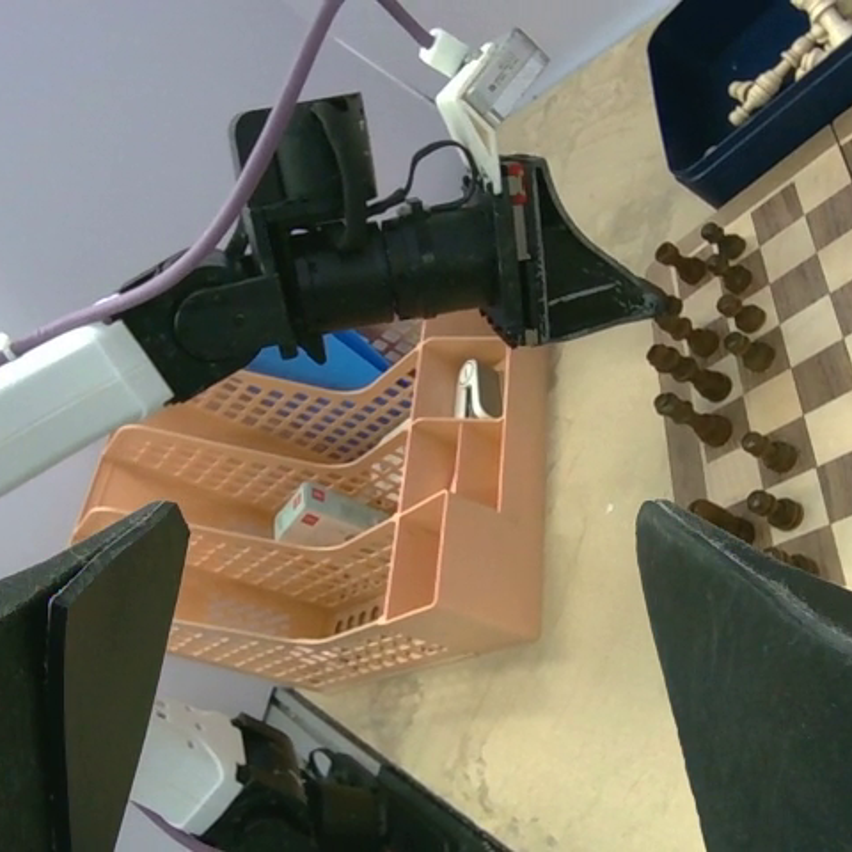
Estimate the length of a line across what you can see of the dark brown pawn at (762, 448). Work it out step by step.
True span ≈ 2.7 cm
Opposite edges: (742, 438), (794, 464)
Span in pixels = √((794 − 742)² + (464 − 438)²) = 58 px
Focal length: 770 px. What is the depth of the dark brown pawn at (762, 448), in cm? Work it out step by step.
Distance from the camera = focal length × true span / span in pixels = 770 × 2.7 / 58 = 35.8 cm
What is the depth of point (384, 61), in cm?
93.8
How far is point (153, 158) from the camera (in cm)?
81.9
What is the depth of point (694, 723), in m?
0.119
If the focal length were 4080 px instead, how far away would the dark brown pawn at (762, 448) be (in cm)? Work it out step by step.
Distance from the camera = focal length × true span / span in pixels = 4080 × 2.7 / 58 = 189.9 cm
